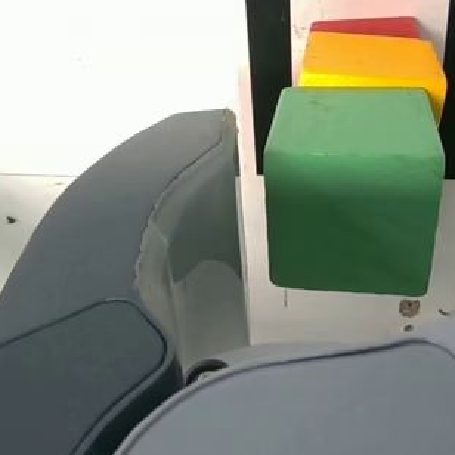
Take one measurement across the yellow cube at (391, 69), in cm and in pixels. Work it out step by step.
Actual span: about 4.5 cm
Endpoints: (306, 47), (444, 84)
Apparent span = sqrt((444 - 306)^2 + (84 - 47)^2) = 143 px
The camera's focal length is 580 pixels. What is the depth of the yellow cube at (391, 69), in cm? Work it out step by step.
Depth = focal length * actual span / apparent span = 580 * 4.5 / 143 = 18.3 cm
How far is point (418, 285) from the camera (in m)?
0.14
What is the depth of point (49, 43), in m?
0.26
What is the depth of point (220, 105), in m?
0.26
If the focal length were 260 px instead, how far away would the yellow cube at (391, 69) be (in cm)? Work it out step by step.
Depth = focal length * actual span / apparent span = 260 * 4.5 / 143 = 8.2 cm
